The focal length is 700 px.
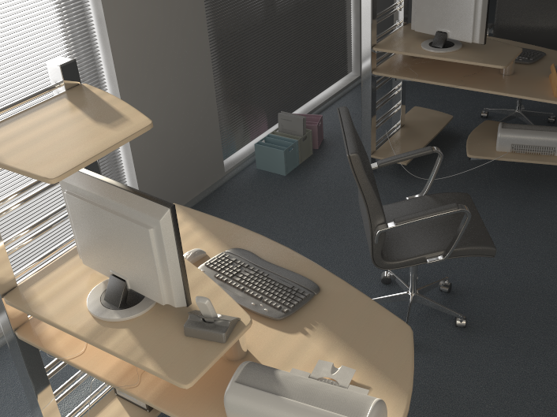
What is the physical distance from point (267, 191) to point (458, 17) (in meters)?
1.62

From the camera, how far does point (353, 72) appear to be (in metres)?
6.27

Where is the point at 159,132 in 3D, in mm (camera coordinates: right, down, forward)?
(-710, -458, 4186)

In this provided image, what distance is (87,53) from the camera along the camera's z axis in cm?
367

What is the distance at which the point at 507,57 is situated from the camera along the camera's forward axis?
4.04 metres

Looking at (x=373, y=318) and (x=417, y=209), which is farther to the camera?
(x=417, y=209)

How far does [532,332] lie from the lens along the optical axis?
3.37 metres

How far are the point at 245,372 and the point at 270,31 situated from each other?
3.45m

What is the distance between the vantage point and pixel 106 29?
365 centimetres

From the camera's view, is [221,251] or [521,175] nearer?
[221,251]

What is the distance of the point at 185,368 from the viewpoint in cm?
206

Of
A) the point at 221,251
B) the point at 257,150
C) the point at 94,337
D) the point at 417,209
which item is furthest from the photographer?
the point at 257,150

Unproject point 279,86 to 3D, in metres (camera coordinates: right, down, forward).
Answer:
(0.01, -0.93, 5.30)

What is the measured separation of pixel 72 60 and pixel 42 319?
89 cm

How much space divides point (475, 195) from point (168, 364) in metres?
2.92

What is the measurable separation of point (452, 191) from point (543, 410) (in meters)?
1.85

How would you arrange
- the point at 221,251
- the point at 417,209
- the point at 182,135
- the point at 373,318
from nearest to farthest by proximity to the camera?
1. the point at 373,318
2. the point at 221,251
3. the point at 417,209
4. the point at 182,135

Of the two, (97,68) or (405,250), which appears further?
(97,68)

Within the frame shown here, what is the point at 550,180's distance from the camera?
4562mm

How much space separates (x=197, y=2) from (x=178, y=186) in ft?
3.72

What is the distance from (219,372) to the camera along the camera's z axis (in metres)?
2.26

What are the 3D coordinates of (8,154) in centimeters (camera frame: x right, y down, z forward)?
(-78, -16, 203)

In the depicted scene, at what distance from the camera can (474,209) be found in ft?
11.0
